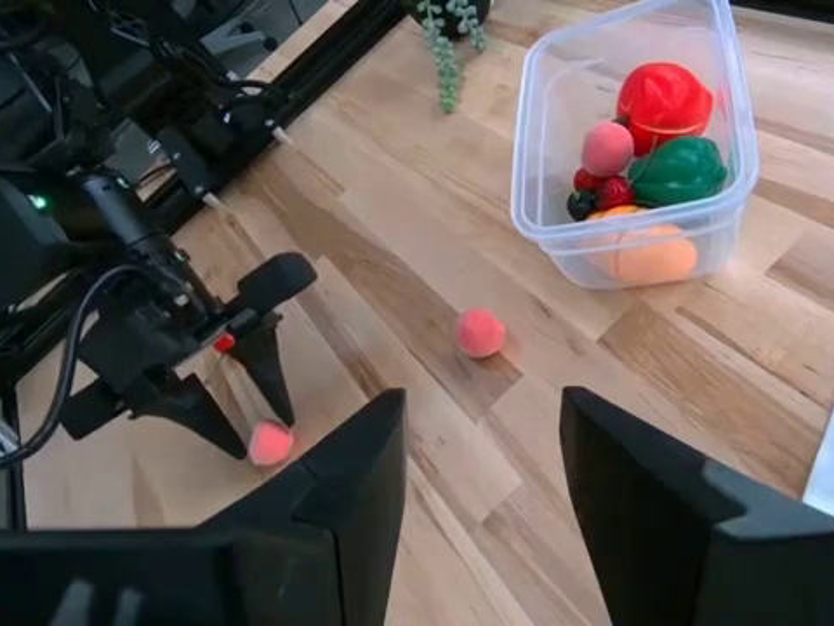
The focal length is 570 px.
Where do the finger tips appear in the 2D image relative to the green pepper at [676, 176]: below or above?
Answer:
below
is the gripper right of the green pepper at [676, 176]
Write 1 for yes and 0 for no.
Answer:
0
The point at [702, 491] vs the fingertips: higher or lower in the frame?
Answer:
lower
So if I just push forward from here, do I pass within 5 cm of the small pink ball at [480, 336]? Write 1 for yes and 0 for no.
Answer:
0
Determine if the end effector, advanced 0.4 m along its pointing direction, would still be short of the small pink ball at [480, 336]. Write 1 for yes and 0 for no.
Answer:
0
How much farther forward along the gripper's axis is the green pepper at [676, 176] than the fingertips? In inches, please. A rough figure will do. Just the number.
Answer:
9
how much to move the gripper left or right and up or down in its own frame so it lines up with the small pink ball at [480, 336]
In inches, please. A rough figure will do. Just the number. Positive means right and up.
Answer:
[1, -3]
